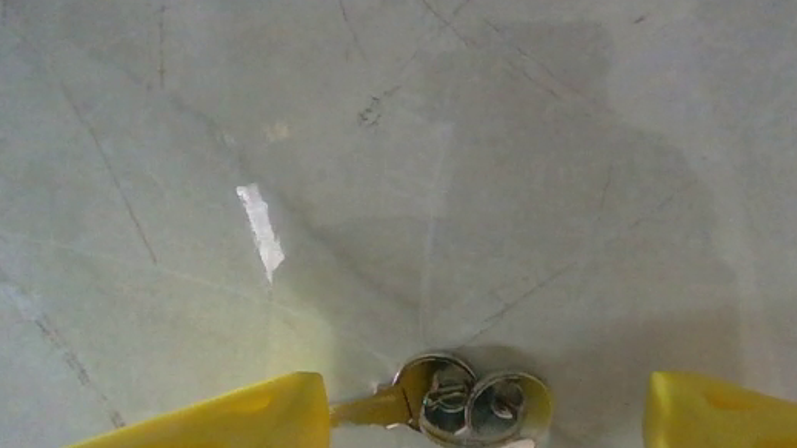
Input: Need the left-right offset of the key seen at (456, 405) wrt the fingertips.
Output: 5mm to the left
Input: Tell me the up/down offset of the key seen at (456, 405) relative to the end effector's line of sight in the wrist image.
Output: 3mm down
